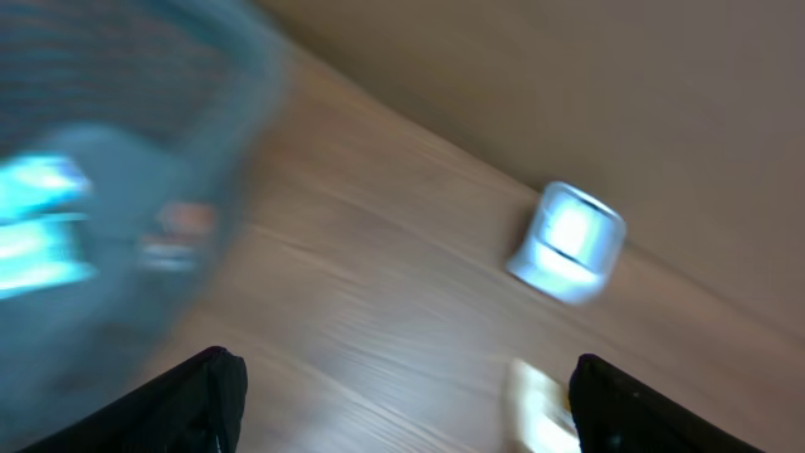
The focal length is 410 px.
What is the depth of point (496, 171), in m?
0.64
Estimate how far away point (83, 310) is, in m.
0.40
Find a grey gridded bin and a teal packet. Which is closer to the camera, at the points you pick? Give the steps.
Grey gridded bin: at (160, 68), depth ≈ 34.6 cm
Teal packet: at (40, 264), depth ≈ 40.5 cm
Depths: 34.6 < 40.5
Closer: grey gridded bin
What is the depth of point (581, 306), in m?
0.59
